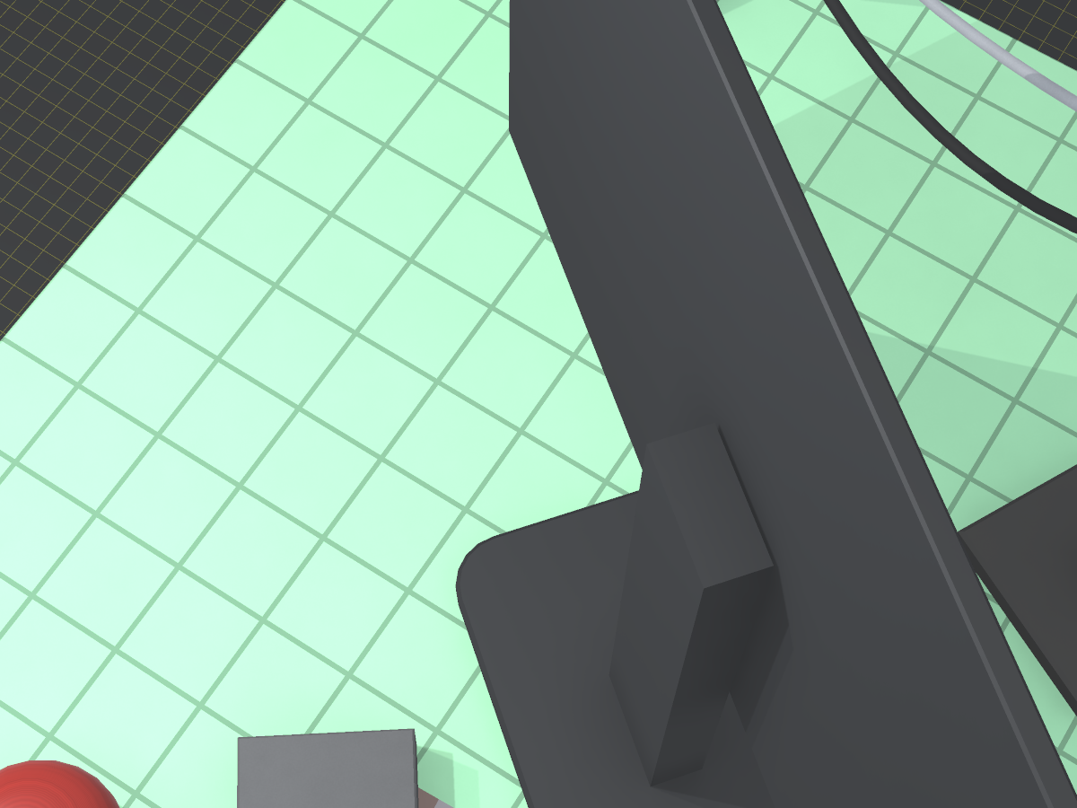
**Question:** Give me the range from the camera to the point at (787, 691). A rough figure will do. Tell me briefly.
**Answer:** Approximately 732 mm.

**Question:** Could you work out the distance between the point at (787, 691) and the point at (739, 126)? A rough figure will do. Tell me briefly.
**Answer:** About 236 mm, straight-line.

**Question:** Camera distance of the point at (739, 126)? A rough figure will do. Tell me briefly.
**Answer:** Maybe 582 mm.

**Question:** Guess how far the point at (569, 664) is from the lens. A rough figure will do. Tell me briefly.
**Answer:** The depth is 955 mm.

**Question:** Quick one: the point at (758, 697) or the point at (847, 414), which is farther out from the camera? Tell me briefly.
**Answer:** The point at (758, 697) is the farther one.

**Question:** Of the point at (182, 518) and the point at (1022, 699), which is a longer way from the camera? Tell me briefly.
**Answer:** That would be the point at (182, 518).

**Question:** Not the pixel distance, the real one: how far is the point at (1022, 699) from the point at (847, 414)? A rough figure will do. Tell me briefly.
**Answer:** They're about 95 mm apart.

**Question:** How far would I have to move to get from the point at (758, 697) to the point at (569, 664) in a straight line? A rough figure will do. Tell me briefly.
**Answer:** approx 188 mm

